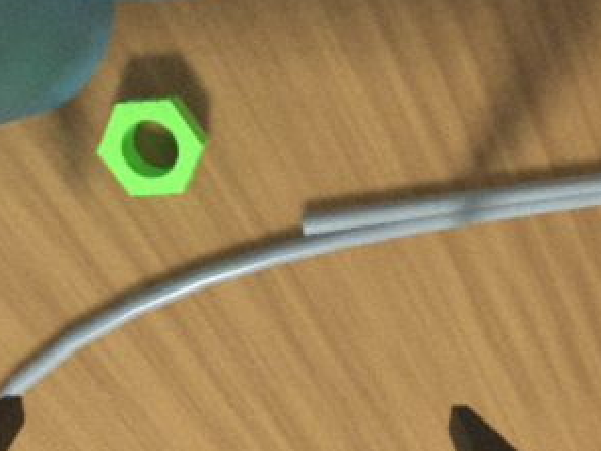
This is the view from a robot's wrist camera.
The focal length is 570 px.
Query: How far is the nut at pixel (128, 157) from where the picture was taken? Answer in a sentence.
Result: That's 16.6 cm.
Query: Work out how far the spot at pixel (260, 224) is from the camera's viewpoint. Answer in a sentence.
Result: It's 18.2 cm away.
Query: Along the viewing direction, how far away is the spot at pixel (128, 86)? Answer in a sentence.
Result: I'd estimate 16.9 cm.
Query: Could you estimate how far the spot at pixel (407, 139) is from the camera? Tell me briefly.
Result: Close to 17.5 cm.
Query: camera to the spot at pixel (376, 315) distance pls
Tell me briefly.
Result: 19.2 cm.
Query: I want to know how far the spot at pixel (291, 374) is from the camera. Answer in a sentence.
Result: It's about 19.9 cm away.
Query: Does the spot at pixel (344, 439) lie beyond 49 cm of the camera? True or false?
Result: False
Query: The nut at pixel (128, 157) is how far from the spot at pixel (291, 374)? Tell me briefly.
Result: Looks like 9.2 cm.
